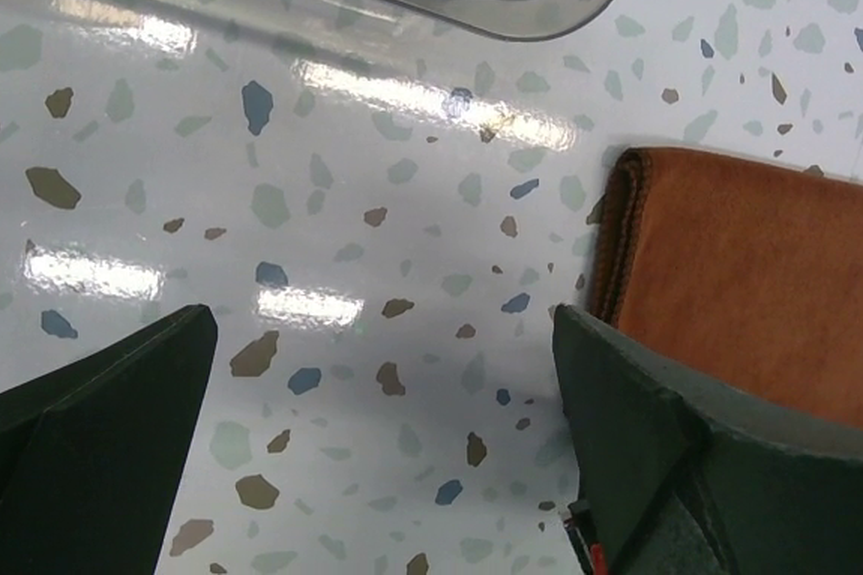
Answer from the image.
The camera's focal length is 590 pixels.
The towel located at (739, 267) lies roughly 24.9 cm from the fingertips.
